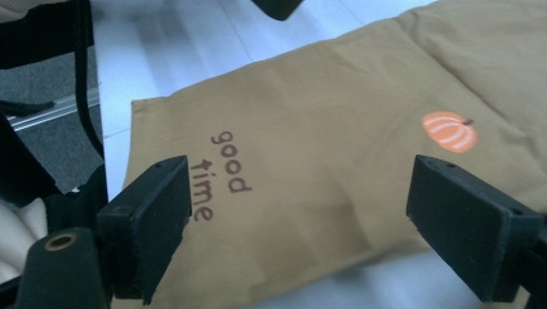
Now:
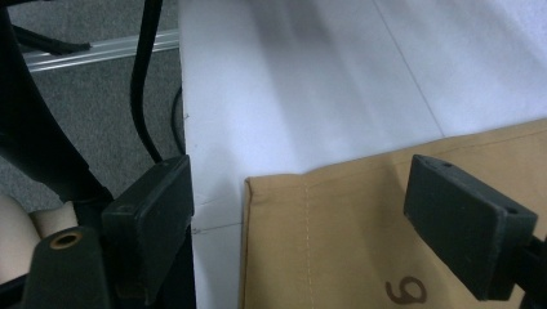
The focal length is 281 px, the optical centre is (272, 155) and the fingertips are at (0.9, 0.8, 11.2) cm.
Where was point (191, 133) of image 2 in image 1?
[103, 91]
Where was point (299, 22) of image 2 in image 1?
[168, 28]
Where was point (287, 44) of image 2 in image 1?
[160, 41]
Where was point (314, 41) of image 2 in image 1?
[177, 36]
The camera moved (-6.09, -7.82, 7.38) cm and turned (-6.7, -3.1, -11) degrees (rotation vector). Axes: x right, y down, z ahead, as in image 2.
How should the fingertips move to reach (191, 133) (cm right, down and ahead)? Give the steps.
Same point in image 1: (103, 91)
Lens distortion: small
Corrected for the turn = (103, 91) rotated by (6.7, 3.1, 11) degrees = (135, 27)
Parallax in y = 27 - 133 = -106 px
Pixels from centre = 27 - 155 = -128 px
Depth = (focal length * move down - pixels from centre * move ahead) / parallax = (281 * (-7.82) - (-128) * 7.38) / (-106) = (-2197.42 - (-944.64)) / (-106) = -1252.78 / (-106) = 11.8 cm
Right of the camera = (x - centre x) * depth / focal length = (191 - 272) * 11.8 / 281 = -3.4 cm
Down from the camera = (y - centre y) * depth / focal length = (133 - 155) * 11.8 / 281 = -0.9 cm
From the fingertips = (right, down, depth) - fingertips = (-3.4, -0.9, 11.8) - (0.9, 0.8, 11.2) = (-4.3, -1.7, 0.6) cm
Would the fingertips close on that exact spot? maybe
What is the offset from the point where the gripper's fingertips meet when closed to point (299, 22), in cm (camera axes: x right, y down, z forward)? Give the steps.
Same point in image 1: (168, 28)
Lens distortion: small
Corrected for the turn = (168, 28) rotated by (6.7, 3.1, 11) degrees = (209, -29)
Parallax in x = 209 - 299 = -90 px
Pixels from centre = 209 - 272 = -63 px
Depth = (focal length * move right - pixels from centre * move ahead) / parallax = (281 * (-6.09) - (-63) * 7.38) / (-90) = (-1711.29 - (-464.94)) / (-90) = -1246.35 / (-90) = 13.8 cm
Right of the camera = (x - centre x) * depth / focal length = (299 - 272) * 13.8 / 281 = 1.3 cm
Down from the camera = (y - centre y) * depth / focal length = (22 - 155) * 13.8 / 281 = -6.5 cm
From the fingertips = (right, down, depth) - fingertips = (1.3, -6.5, 13.8) - (0.9, 0.8, 11.2) = (0.4, -7.3, 2.6) cm
Would the fingertips close on that exact spot? no
